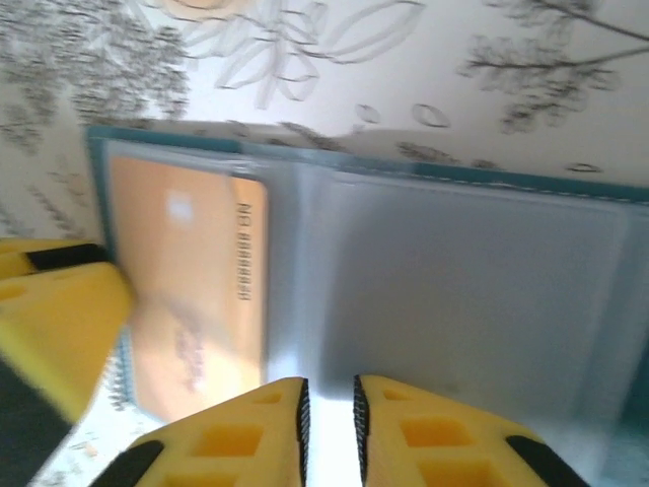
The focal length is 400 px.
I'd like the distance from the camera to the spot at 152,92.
about 10.7 cm
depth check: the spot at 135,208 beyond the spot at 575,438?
yes
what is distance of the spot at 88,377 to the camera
about 10.0 cm
